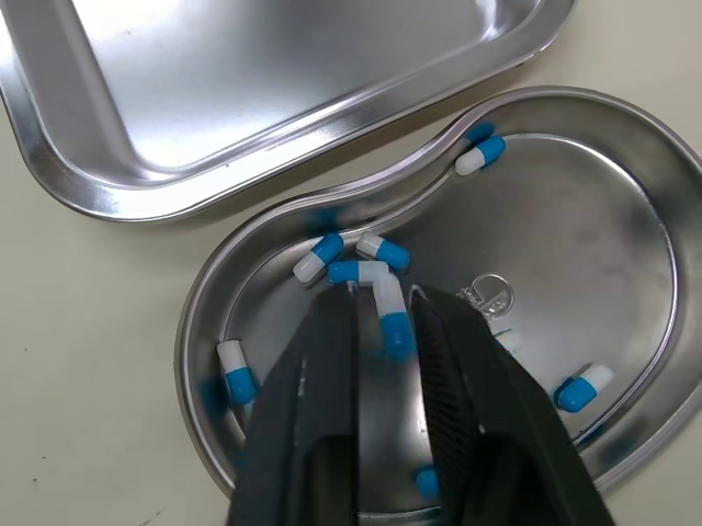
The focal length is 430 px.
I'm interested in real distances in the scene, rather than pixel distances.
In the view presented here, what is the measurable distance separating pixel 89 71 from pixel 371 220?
0.410 feet

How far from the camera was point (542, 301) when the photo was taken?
14.5cm

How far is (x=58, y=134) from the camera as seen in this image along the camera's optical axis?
0.145m

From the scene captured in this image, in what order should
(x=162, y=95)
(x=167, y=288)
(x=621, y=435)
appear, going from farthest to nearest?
(x=162, y=95) → (x=167, y=288) → (x=621, y=435)

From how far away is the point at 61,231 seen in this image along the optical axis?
15.5 centimetres

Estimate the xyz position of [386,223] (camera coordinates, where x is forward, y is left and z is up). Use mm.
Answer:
(151, -13, 15)

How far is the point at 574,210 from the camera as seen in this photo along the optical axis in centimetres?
15.2

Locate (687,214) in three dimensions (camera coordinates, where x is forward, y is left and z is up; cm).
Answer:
(14.2, -11.5, 1.7)

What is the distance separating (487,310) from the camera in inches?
5.70

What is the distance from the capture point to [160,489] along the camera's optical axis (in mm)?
131

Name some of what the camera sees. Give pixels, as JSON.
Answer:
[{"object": "blue-white capsule", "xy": [393, 330]}]

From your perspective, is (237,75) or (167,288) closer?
(167,288)

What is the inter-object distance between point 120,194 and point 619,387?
172 millimetres

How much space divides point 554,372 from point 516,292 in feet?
0.094

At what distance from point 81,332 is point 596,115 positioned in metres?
0.196

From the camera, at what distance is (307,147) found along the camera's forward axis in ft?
0.459

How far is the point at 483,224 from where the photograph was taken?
152 millimetres

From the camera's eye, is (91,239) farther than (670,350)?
Yes
